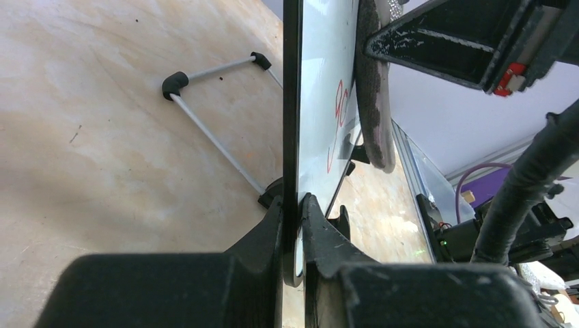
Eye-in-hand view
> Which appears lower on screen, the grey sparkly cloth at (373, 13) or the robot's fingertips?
The robot's fingertips are lower in the photo.
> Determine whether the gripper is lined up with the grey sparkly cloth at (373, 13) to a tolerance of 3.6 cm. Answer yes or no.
No.
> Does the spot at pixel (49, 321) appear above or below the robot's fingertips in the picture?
The spot at pixel (49, 321) appears below the robot's fingertips in the picture.
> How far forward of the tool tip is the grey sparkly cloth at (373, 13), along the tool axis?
Close to 12.0 cm.
